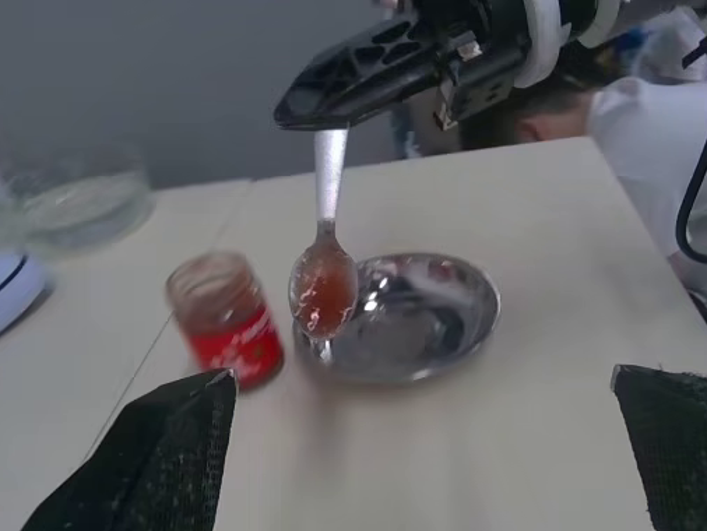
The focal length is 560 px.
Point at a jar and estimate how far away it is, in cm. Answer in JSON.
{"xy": [214, 294], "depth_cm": 32.2}
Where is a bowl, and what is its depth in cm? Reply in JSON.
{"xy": [428, 308], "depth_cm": 39.1}
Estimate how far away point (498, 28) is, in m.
0.207
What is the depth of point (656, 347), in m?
0.332
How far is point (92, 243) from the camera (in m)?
0.602
